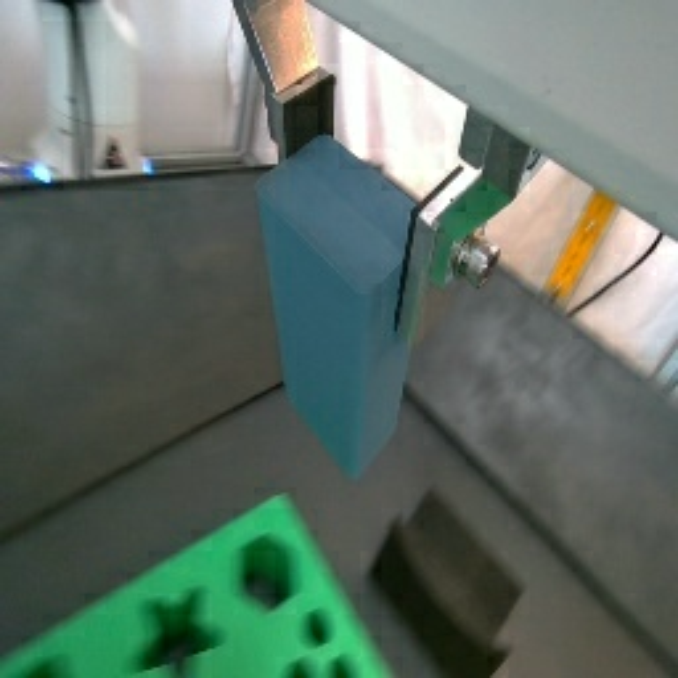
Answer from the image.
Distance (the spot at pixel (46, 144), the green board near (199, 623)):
0.514 m.
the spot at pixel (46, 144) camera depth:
0.545 m.
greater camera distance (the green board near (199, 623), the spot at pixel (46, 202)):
The spot at pixel (46, 202).
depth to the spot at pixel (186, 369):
0.455 m.
